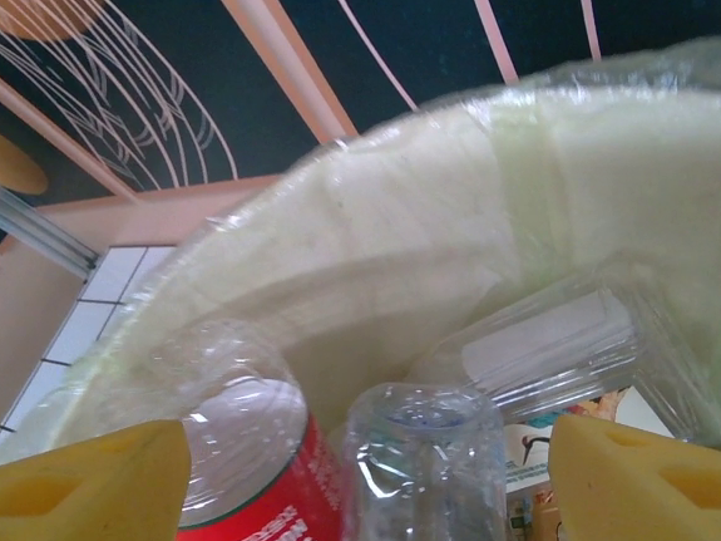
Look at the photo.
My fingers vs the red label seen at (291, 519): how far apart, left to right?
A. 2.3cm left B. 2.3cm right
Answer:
A
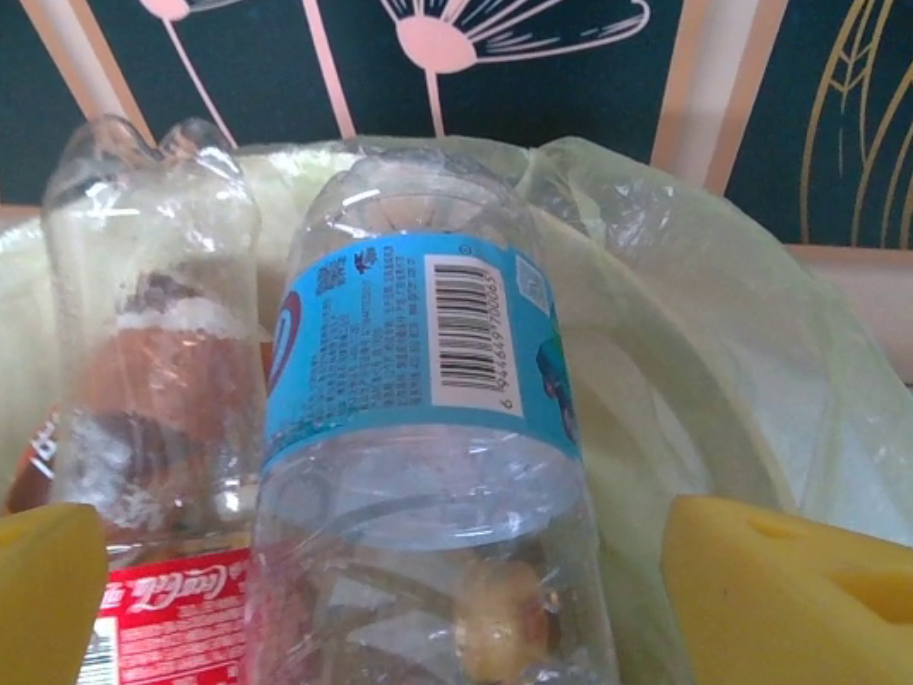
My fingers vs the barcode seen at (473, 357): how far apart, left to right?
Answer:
1.9cm right
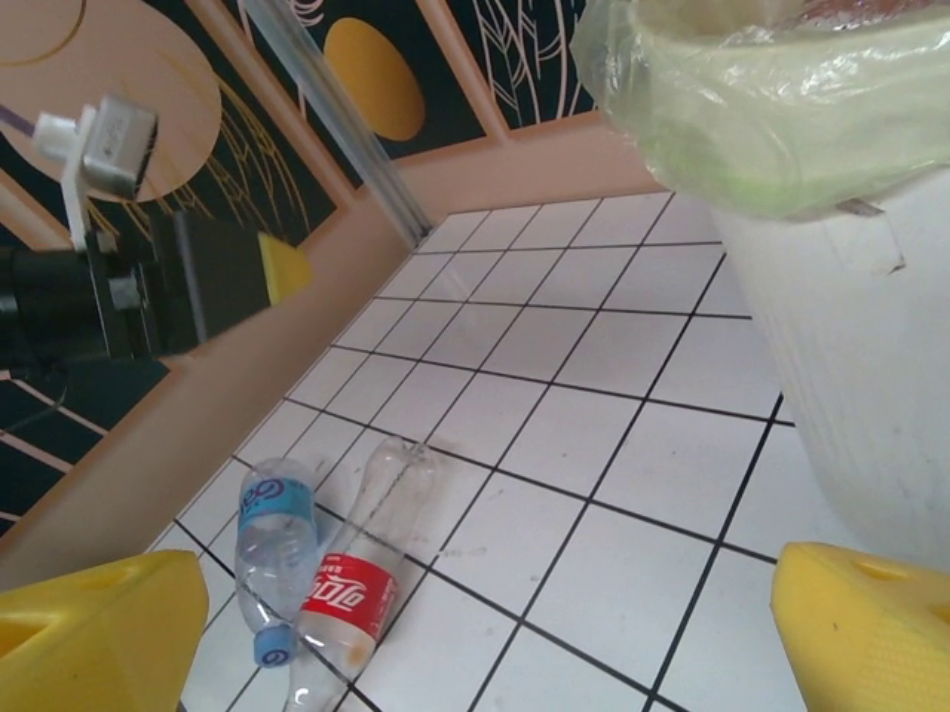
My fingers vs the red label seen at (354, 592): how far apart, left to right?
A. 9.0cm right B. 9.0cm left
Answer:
B
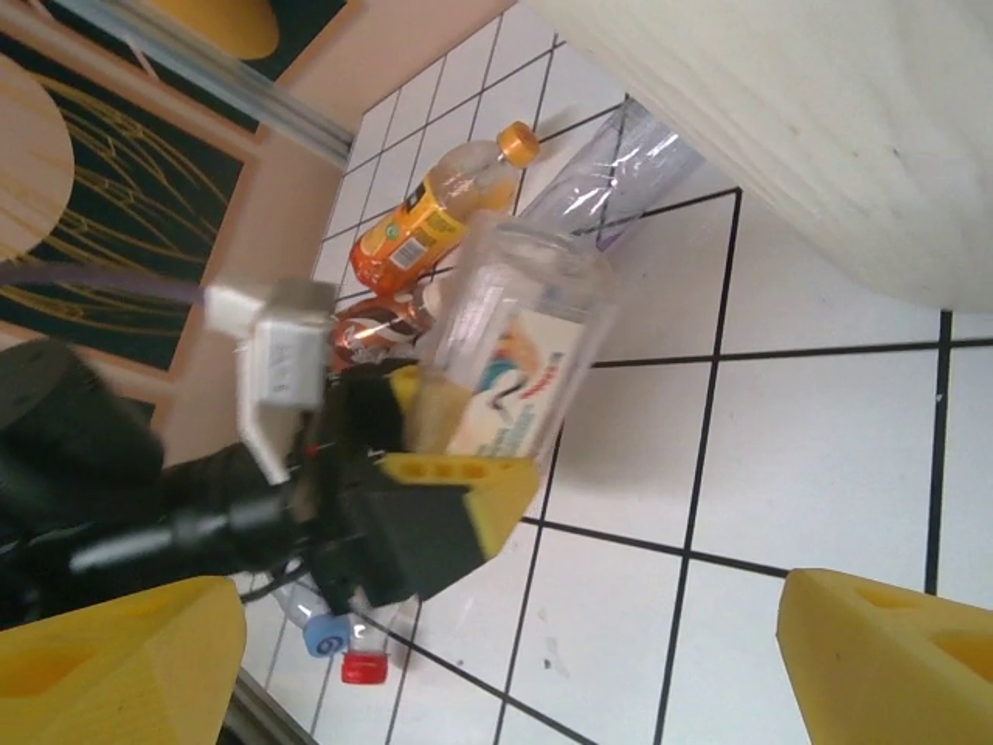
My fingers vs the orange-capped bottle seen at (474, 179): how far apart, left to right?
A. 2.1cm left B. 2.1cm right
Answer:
A
